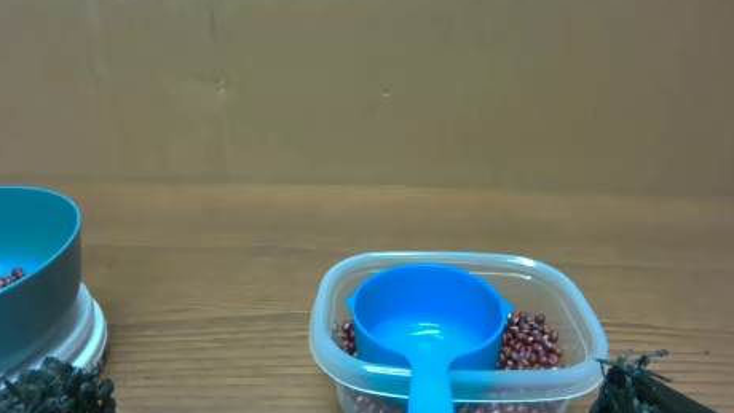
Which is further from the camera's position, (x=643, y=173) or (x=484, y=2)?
(x=643, y=173)

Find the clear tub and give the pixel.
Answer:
[530, 383]

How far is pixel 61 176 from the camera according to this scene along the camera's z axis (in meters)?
0.65

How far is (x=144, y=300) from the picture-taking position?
0.42 metres

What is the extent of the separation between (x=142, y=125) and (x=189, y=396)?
395mm

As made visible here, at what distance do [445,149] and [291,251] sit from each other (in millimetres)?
237

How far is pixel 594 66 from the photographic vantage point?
0.58 meters

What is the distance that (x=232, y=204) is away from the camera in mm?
589

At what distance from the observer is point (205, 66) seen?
58.5 centimetres

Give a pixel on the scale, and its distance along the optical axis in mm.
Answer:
(83, 334), 332 mm

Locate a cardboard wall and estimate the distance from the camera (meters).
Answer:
[355,45], 0.573 meters

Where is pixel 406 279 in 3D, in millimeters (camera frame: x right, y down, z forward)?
(25, 47, 337)

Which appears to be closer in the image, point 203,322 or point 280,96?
point 203,322

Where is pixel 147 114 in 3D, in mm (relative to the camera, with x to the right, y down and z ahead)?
(-264, -112, 611)

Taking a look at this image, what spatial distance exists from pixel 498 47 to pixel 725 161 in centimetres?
30.7

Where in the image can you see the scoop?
(426,338)

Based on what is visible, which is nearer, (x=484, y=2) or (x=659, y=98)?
(x=484, y=2)

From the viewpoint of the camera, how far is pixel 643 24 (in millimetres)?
556

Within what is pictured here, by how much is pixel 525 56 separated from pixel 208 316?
16.84 inches

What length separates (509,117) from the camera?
23.78 inches

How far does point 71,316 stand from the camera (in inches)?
12.90
